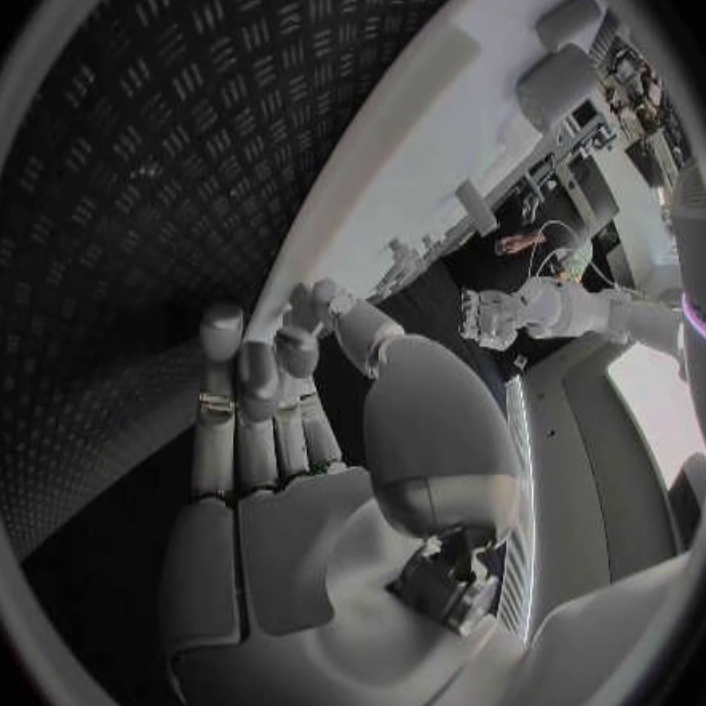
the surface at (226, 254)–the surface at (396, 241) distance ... 106 millimeters
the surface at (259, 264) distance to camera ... 95 millimeters
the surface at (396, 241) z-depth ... 136 millimeters
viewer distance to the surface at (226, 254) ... 73 millimeters
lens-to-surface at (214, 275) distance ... 77 millimeters
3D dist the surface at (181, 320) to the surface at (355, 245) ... 89 millimeters
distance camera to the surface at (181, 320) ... 79 millimeters
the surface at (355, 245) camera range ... 104 millimeters
